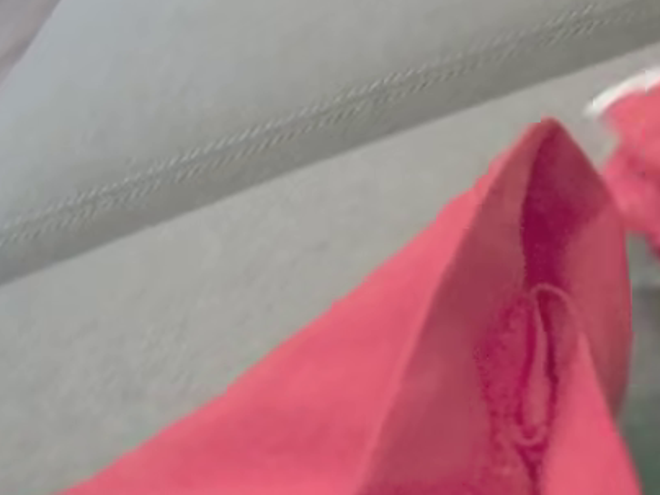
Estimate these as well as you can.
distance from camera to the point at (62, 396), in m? The camera is 0.221 metres from the point at (62, 396).
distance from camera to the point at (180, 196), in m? The camera is 0.462 metres from the point at (180, 196).
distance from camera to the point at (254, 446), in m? The camera is 0.134 metres from the point at (254, 446).
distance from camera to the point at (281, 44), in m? The camera is 0.478 metres from the point at (281, 44).
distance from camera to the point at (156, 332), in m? The camera is 0.232 metres from the point at (156, 332).
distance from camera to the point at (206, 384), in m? The camera is 0.197 metres from the point at (206, 384).
